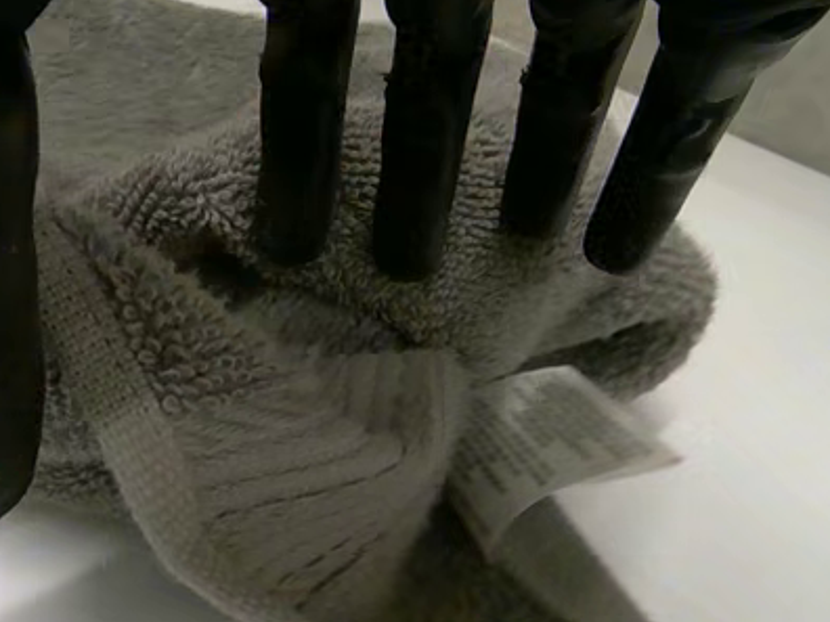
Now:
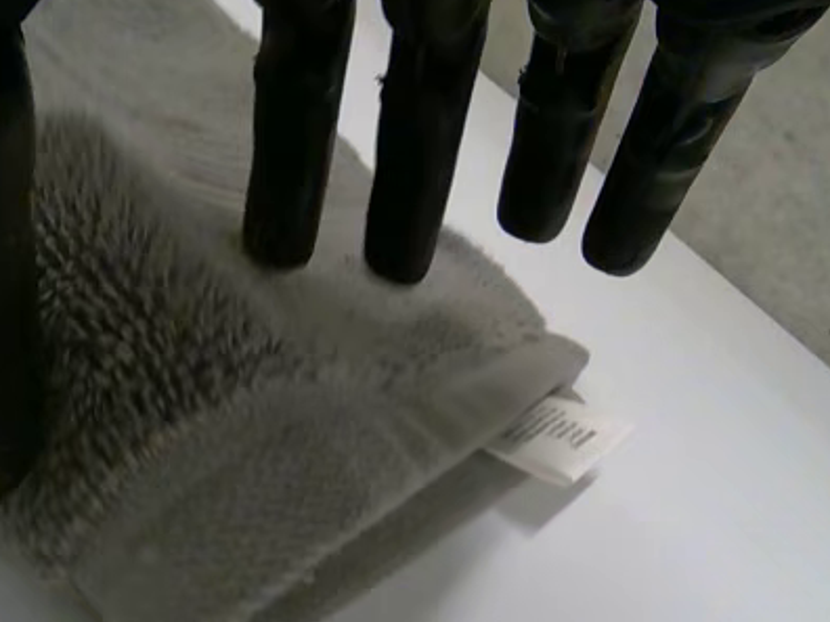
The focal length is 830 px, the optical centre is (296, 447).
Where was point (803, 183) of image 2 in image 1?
out of view
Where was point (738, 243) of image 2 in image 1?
out of view
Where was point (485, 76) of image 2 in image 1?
[793, 162]
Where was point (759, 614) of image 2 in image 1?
out of view
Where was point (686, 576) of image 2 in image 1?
out of view
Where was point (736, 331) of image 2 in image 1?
out of view
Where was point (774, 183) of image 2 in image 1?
out of view
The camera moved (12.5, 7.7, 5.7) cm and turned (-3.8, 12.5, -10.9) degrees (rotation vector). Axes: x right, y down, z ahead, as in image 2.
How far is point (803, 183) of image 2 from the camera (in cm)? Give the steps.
Same point in image 1: out of view, so can't triangulate
Depth ≈ 51.2 cm
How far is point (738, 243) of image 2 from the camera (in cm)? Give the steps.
Same point in image 1: out of view, so can't triangulate
Depth ≈ 54.1 cm
